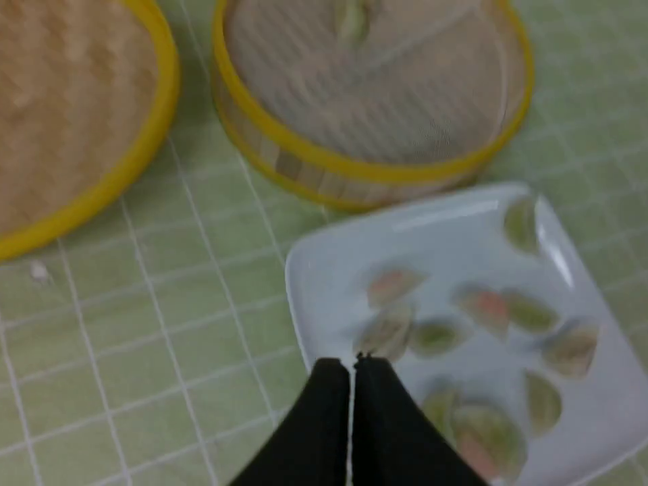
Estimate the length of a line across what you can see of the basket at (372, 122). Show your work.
Actual size ≈ 23.2 cm
Edges: (216, 105), (528, 105)
Apparent size = 528 - 216 = 312 px
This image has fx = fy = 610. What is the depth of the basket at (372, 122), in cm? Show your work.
Distance from the camera = focal length · actual size / apparent size = 610 · 23.2 / 312 = 45.4 cm
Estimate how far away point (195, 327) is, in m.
0.413
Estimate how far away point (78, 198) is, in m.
0.351
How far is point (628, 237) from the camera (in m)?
0.516
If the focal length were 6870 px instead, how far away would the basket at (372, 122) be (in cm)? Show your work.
Distance from the camera = focal length · actual size / apparent size = 6870 · 23.2 / 312 = 510.8 cm
